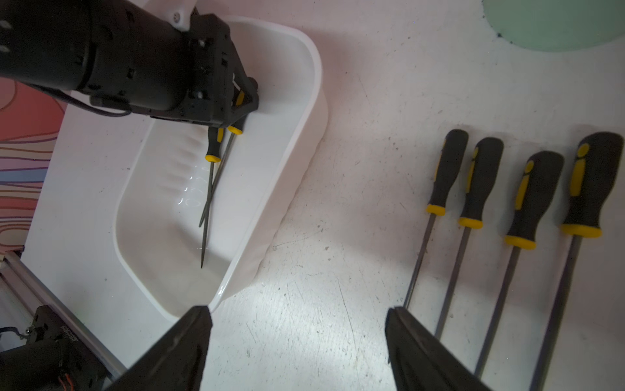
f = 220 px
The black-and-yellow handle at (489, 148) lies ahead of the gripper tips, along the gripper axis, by 9cm.
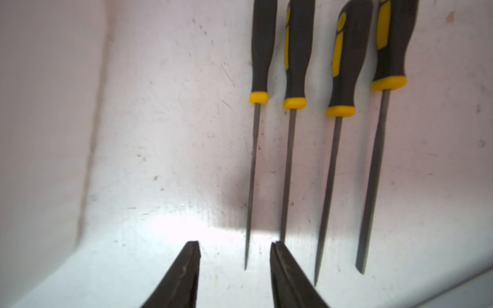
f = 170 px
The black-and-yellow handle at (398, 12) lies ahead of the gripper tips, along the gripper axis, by 6cm.
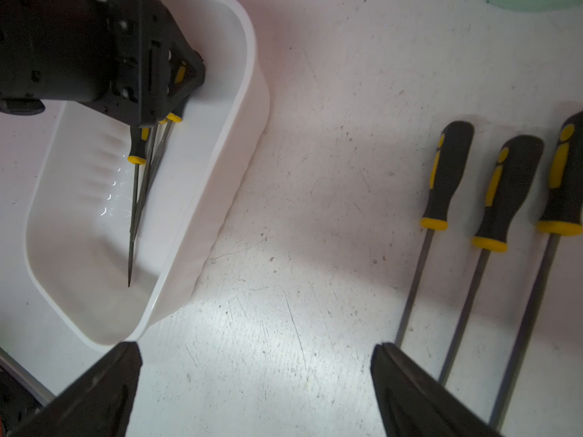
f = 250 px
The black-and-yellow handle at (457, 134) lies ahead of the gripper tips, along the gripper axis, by 9cm.
